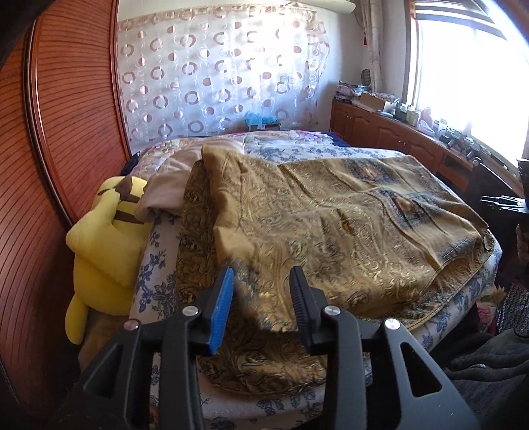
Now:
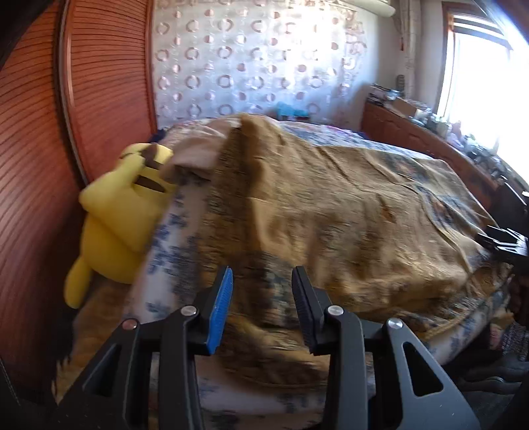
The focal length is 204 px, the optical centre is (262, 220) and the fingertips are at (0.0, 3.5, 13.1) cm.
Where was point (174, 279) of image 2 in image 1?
[160, 314]
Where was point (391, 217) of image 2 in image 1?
[352, 230]
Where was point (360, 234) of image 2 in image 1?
[322, 248]
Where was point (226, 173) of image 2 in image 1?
[194, 210]
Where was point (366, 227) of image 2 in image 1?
[327, 241]
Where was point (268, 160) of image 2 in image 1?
[231, 191]
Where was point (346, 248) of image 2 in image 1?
[309, 263]
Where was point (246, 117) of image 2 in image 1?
[208, 150]
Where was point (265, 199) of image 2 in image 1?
[231, 228]
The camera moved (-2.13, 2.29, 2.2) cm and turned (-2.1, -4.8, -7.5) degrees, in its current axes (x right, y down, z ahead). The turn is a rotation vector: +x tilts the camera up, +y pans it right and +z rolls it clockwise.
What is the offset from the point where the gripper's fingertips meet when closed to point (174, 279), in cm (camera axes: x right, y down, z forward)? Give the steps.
In image 1: (160, 314)
Lens distortion: too large to triangulate
Depth by eye ≈ 15.3 cm
Right of the camera ≈ -7.4 cm
Down from the camera ≈ 4.9 cm
Offset = (right, down, depth) - fingertips = (-7.4, 4.9, 15.3) - (0.0, 3.5, 13.1) = (-7.4, 1.4, 2.2) cm
Between the fingers? no
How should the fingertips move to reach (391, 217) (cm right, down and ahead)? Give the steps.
In image 1: (352, 230)
Lens distortion: too large to triangulate
Depth by eye ≈ 18.6 cm
Right of the camera ≈ 13.8 cm
Down from the camera ≈ -0.3 cm
Offset = (right, down, depth) - fingertips = (13.8, -0.3, 18.6) - (0.0, 3.5, 13.1) = (13.8, -3.8, 5.5) cm
Between the fingers? no
